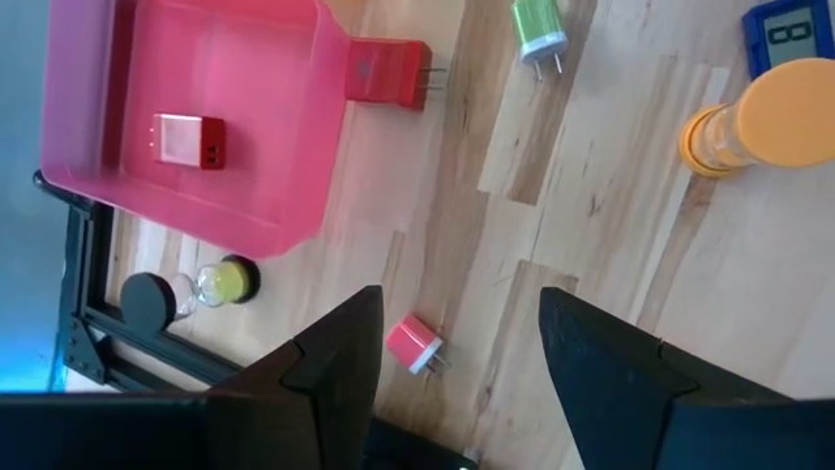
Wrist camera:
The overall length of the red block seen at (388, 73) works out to 70 millimetres.
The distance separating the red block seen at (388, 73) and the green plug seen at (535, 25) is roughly 103 millimetres.
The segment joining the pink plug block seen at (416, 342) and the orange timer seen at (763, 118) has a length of 239 millimetres.
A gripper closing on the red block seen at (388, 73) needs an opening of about 45 millimetres.
